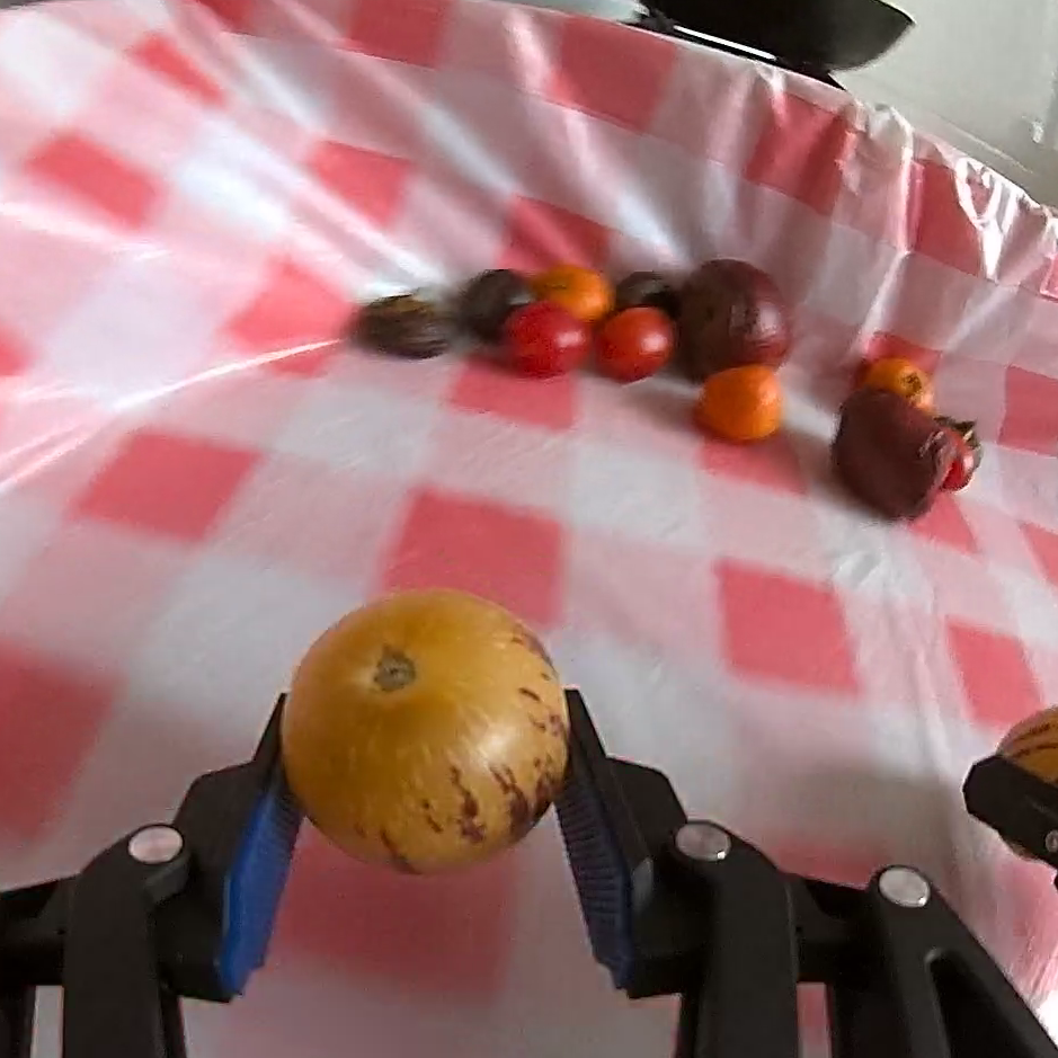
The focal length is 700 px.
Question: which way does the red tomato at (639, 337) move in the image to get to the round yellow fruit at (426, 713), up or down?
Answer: down

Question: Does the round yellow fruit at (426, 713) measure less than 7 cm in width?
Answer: yes

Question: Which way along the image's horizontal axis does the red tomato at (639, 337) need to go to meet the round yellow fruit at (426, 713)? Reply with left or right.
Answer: left

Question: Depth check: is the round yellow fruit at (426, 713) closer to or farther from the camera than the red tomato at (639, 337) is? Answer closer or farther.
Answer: closer

